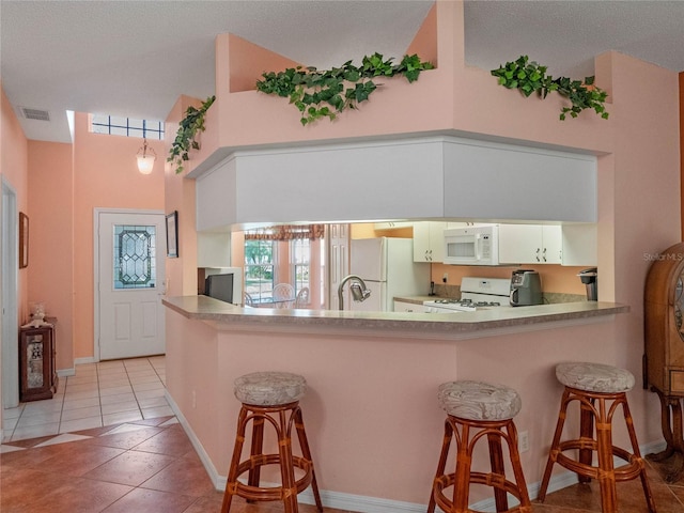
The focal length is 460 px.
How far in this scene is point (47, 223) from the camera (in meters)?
5.12

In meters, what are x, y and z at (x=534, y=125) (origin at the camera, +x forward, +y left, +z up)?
(2.67, -1.11, 0.75)

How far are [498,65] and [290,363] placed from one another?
102 inches

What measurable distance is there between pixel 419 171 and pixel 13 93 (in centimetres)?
343

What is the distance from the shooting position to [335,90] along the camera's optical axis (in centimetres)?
253

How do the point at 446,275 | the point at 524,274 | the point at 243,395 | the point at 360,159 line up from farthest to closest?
the point at 446,275 → the point at 524,274 → the point at 360,159 → the point at 243,395

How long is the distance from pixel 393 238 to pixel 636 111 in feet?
9.00

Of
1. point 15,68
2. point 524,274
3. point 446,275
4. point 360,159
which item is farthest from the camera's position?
point 446,275

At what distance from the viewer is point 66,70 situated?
3.38m

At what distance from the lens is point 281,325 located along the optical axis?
252cm

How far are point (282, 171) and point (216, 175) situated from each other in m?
0.73

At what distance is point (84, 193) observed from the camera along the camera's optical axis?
19.6 ft

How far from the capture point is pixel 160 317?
640cm

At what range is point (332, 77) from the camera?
2531 millimetres

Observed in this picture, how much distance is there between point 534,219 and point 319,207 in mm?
1311

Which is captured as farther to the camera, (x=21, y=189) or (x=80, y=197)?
(x=80, y=197)

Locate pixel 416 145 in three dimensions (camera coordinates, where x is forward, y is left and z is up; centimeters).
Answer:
(256, -41, 61)

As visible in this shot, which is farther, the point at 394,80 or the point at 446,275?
the point at 446,275

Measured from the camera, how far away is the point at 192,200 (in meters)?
3.86

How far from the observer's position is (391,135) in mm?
2525

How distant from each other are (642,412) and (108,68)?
444 centimetres

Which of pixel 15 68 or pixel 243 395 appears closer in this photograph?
pixel 243 395

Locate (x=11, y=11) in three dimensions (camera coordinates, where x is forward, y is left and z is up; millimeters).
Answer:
(2600, 1852, 1373)
